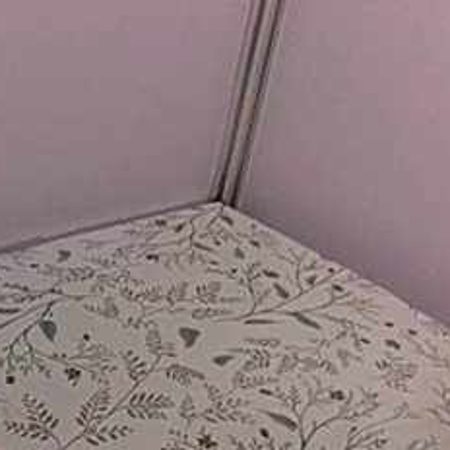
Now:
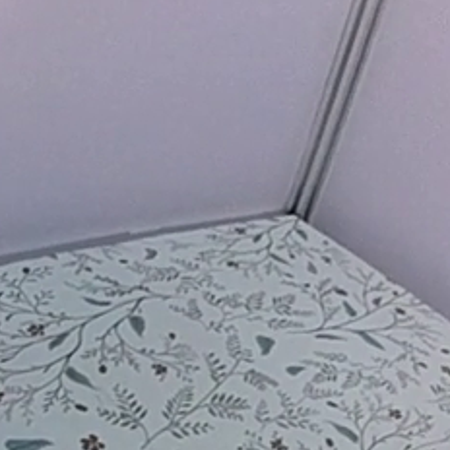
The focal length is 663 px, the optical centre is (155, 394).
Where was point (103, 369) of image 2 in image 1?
[11, 380]
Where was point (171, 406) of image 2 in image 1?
[86, 411]
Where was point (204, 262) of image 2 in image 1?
[122, 258]
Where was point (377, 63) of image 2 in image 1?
[289, 35]
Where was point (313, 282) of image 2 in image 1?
[240, 267]
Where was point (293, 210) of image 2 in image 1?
[218, 197]
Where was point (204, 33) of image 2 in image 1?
[99, 20]
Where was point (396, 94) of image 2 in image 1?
[312, 64]
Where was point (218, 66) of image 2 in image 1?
[118, 53]
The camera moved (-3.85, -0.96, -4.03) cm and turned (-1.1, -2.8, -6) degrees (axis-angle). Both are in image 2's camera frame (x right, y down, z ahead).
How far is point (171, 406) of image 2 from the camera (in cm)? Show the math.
In image 1: (86, 411)
Lens distortion: small
Without the rotation = (86, 411) rotated by (1.1, 2.8, 6) degrees = (118, 393)
Parallax in x = 118 - 171 = -53 px
Pixels from centre = 118 - 155 = -37 px
Depth = (focal length * move right - pixels from centre * move ahead) / parallax = (663 * (-3.85) - (-37) * (-4.03)) / (-53) = (-2552.55 - 149.11) / (-53) = -2701.66 / (-53) = 51.0 cm
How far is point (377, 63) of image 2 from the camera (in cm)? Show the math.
In image 1: (289, 35)
Lens distortion: too large to triangulate
Estimated depth: about 75.3 cm
